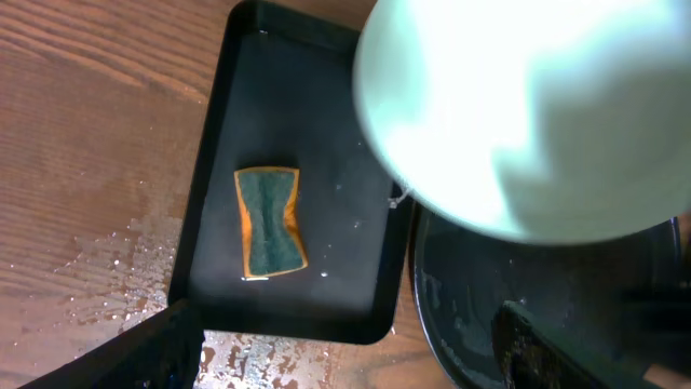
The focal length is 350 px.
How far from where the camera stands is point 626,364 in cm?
42.4

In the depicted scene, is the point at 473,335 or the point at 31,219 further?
the point at 473,335

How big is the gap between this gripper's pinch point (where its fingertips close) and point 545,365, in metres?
0.048

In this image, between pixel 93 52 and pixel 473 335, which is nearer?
pixel 93 52

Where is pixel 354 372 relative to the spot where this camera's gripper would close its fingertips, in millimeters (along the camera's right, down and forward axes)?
(7, 139, 246)

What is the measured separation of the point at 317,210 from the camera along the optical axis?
334 millimetres

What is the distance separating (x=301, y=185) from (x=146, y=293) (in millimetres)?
162

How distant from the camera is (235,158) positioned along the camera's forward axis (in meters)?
0.316

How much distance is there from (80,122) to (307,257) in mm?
220

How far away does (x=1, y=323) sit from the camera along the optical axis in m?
0.269

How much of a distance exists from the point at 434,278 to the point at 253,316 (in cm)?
18.1

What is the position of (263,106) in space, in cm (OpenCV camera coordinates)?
(-7.8, -8.2, 32.3)

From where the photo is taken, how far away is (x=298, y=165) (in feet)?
1.085

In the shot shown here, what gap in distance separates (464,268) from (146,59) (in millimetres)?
363

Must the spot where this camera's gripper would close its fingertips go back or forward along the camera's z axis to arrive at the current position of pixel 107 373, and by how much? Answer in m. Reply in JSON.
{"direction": "back", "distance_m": 0.036}

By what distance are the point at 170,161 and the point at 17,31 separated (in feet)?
0.492

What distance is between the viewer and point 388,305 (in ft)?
1.077

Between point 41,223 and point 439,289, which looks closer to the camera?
point 41,223

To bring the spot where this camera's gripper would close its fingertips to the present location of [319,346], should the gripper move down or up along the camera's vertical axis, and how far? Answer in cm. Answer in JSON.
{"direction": "down", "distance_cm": 11.0}

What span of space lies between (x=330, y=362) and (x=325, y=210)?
0.479ft

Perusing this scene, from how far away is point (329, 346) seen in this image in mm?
335

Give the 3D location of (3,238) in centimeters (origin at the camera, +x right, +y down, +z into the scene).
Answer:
(-26.9, 3.3, 27.1)

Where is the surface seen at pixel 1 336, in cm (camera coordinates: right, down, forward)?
(-26.7, 10.9, 26.8)

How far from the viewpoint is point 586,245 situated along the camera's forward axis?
41.4cm

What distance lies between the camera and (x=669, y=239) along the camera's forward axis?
1.429 ft
